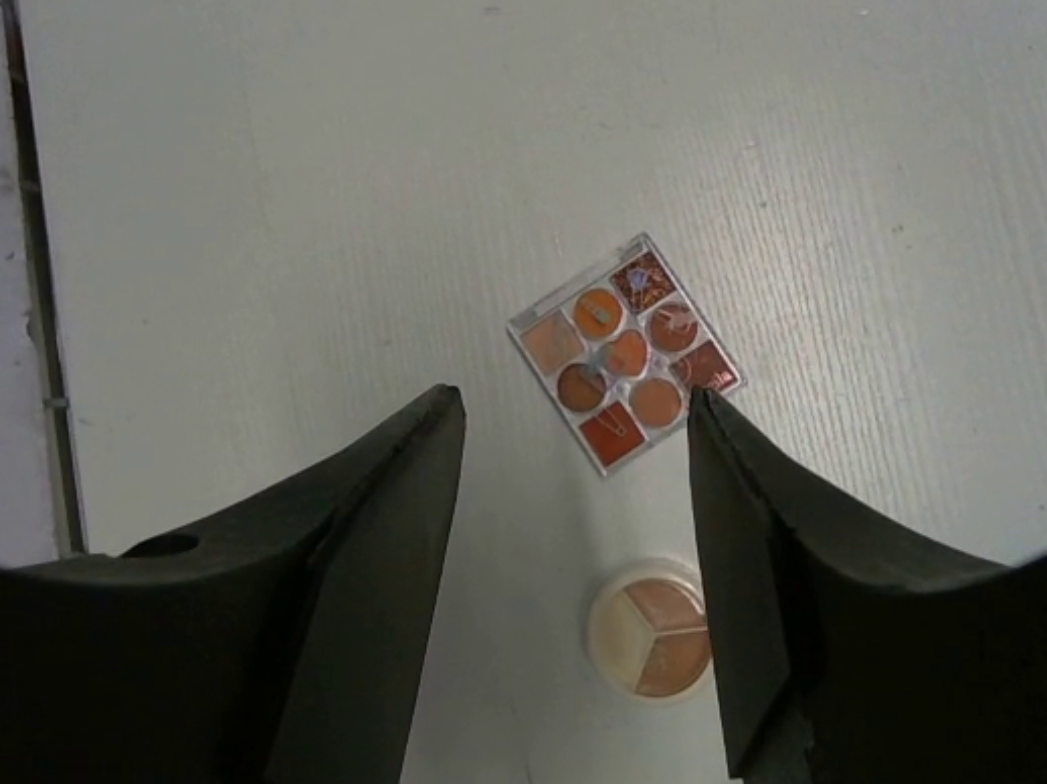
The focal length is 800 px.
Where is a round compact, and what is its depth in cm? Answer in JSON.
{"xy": [649, 631], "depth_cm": 28.3}
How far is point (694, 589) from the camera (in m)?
0.28
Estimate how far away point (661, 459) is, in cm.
30.3
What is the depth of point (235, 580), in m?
0.06
